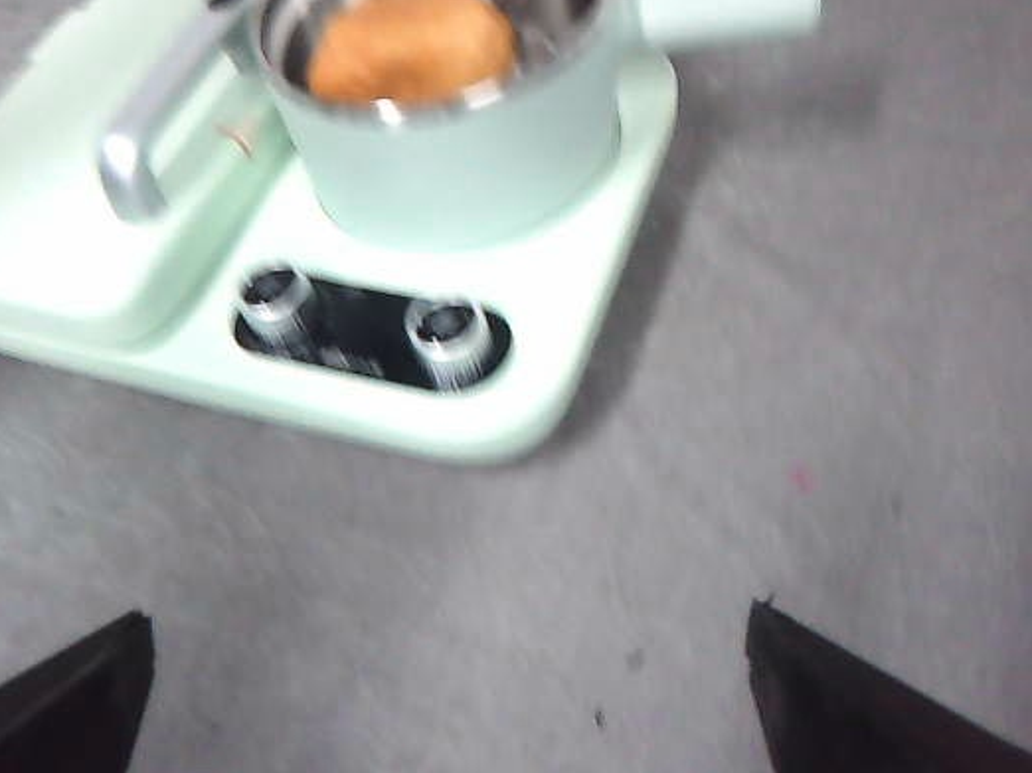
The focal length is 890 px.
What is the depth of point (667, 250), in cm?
45.8
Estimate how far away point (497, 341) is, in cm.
37.6
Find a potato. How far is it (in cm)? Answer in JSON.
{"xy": [410, 46], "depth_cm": 36.4}
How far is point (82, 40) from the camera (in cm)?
50.3
